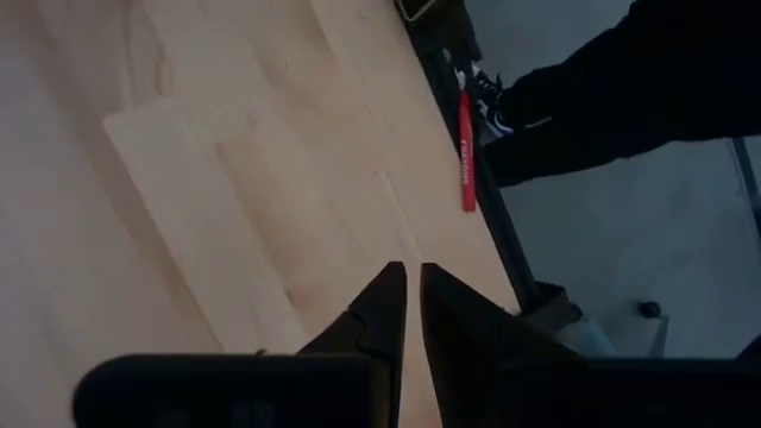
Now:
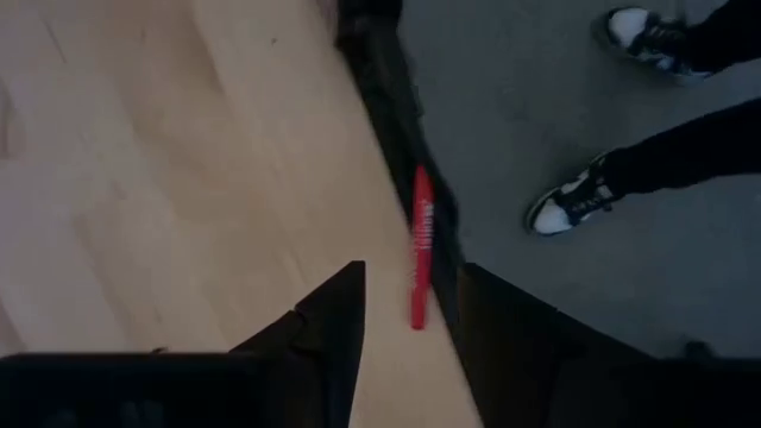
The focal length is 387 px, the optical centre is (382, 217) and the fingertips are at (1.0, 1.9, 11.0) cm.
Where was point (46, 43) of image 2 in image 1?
[195, 7]
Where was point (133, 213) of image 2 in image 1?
[266, 140]
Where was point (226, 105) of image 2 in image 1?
[331, 60]
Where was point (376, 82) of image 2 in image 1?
[431, 49]
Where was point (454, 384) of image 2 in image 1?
[492, 250]
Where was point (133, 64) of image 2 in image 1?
[262, 27]
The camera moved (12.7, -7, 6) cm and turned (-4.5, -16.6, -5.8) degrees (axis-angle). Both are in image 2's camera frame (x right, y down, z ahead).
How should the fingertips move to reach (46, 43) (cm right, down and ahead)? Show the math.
Same point in image 1: (195, 7)
Lens distortion: small
Corrected for the turn = (195, 7) rotated by (4.5, 16.6, 5.8) degrees = (336, -26)
Parallax in x = 336 − 46 = 290 px
Pixels from centre = 336 − 382 = -46 px
Depth = (focal length × move right − pixels from centre × move ahead) / parallax = (387 × 12.7 − (-46) × 6) / 290 = (4914.9 − (-276)) / 290 = 5190.9 / 290 = 17.9 cm
Right of the camera ≈ -15.8 cm
Down from the camera ≈ -8.2 cm
From the fingertips = (right, down, depth) − fingertips = (-15.8, -8.2, 17.9) − (1.0, 1.9, 11.0) = (-16.8, -10.1, 6.9) cm
Between the fingers? no
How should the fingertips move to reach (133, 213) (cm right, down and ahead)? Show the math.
Same point in image 1: (266, 140)
Lens distortion: small
Corrected for the turn = (266, 140) rotated by (4.5, 16.6, 5.8) degrees = (390, 106)
Parallax in x = 390 − 133 = 257 px
Pixels from centre = 390 − 382 = 8 px
Depth = (focal length × move right − pixels from centre × move ahead) / parallax = (387 × 12.7 − 8 × 6) / 257 = (4914.9 − 48) / 257 = 4866.9 / 257 = 18.9 cm
Right of the camera = (x − centre x) × depth / focal length = (133 − 382) × 18.9 / 387 = -12.2 cm
Down from the camera = (y − centre y) × depth / focal length = (213 − 217) × 18.9 / 387 = -0.2 cm
From the fingertips = (right, down, depth) − fingertips = (-12.2, -0.2, 18.9) − (1.0, 1.9, 11.0) = (-13.2, -2.1, 7.9) cm
Between the fingers? no
